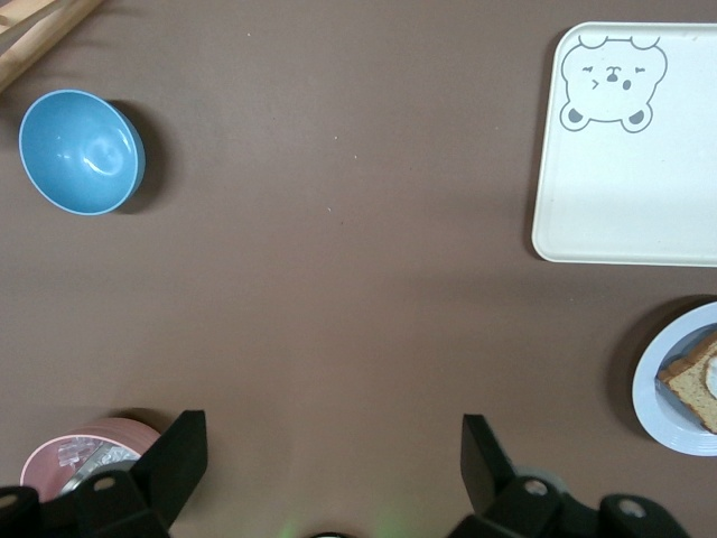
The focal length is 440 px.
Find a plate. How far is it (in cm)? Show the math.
Position in the image: (629, 179)
Edge pixels: (624, 262), (628, 22)
Size in pixels = sqrt((628 - 624)**2 + (262 - 22)**2) = 240 px
True size ~ 27.1 cm
Distance from the camera = focal length * true size / size in pixels = 440 * 27.1 / 240 = 49.7 cm
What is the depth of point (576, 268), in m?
0.55
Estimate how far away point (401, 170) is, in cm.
52.3
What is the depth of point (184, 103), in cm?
51.2
